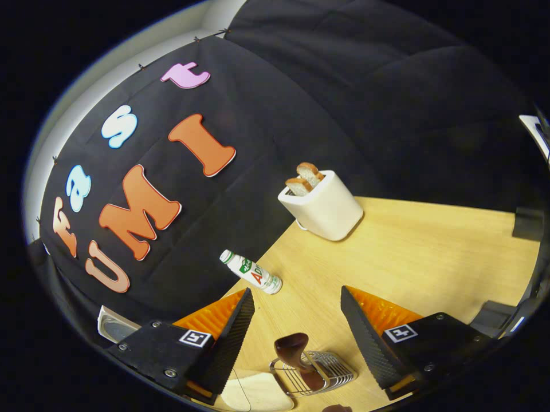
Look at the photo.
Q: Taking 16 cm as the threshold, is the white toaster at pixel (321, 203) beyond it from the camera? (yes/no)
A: Yes.
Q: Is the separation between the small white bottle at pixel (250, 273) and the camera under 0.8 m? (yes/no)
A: Yes.
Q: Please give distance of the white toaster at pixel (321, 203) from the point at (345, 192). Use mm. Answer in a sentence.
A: The white toaster at pixel (321, 203) and the point at (345, 192) sit about 64 mm from each other.
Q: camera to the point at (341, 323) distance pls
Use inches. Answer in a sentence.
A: The camera sees the point at (341, 323) at a depth of 9.3 in.
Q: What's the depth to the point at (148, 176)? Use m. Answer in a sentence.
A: The z-distance from the camera to the point at (148, 176) is 0.647 m.
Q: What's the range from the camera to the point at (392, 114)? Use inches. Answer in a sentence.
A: The depth of the point at (392, 114) is 21.8 in.
